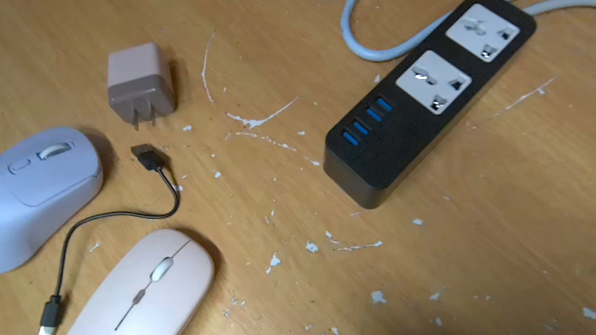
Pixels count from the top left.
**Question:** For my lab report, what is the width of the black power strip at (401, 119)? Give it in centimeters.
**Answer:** about 5.0 cm

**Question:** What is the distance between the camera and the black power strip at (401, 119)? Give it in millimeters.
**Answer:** about 191 mm

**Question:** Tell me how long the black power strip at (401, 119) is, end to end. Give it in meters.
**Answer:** about 0.161 m

